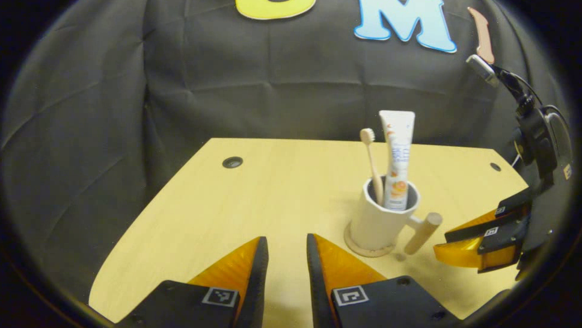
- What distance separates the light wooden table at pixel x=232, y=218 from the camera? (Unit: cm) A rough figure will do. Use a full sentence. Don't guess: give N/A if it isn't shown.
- From the look of it, the light wooden table at pixel x=232, y=218 is 40 centimetres from the camera.
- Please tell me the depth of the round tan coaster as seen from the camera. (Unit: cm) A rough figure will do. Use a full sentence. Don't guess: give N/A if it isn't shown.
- The z-distance from the camera to the round tan coaster is 28 centimetres.
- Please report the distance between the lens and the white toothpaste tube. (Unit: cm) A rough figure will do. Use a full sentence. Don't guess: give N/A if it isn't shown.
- The picture puts the white toothpaste tube at a depth of 21 centimetres.
